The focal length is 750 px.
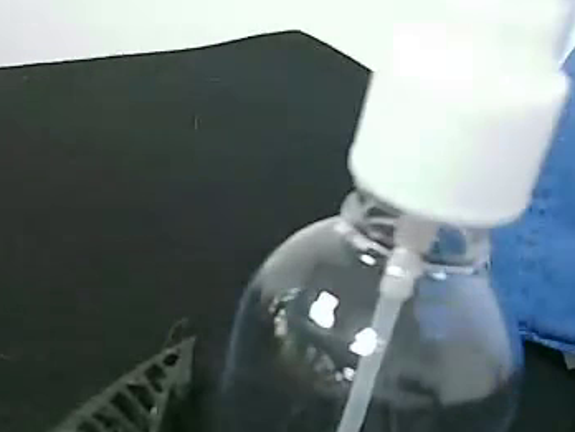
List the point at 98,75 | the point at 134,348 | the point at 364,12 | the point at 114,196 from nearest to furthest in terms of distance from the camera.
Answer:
the point at 134,348 < the point at 114,196 < the point at 98,75 < the point at 364,12

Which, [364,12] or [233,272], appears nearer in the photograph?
[233,272]

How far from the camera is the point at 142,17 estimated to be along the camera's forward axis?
2.223 ft

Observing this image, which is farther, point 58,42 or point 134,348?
point 58,42

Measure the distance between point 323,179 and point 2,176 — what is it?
12.7 cm

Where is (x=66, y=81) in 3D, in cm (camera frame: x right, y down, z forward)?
(-10.7, -6.5, 36.5)

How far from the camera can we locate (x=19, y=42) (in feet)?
2.78

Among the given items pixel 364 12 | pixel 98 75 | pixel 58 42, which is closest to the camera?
pixel 98 75

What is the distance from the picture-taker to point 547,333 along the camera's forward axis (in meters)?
0.23

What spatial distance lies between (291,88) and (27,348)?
0.23 meters

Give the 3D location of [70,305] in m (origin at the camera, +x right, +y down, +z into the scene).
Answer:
(-0.065, 0.027, 0.222)

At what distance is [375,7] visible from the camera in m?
0.50

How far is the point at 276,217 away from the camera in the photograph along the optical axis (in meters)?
0.28

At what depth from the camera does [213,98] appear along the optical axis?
374mm

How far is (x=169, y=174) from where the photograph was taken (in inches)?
11.89

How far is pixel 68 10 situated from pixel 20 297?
0.60 meters

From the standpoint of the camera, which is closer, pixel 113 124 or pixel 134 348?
pixel 134 348

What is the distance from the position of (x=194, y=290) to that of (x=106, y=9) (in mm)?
540

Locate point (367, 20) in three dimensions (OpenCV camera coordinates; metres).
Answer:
(0.055, -0.133, 0.514)

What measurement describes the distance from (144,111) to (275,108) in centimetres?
6.5

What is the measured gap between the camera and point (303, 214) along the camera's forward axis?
0.947 ft

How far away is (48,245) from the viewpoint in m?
0.25

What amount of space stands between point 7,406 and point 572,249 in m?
0.17
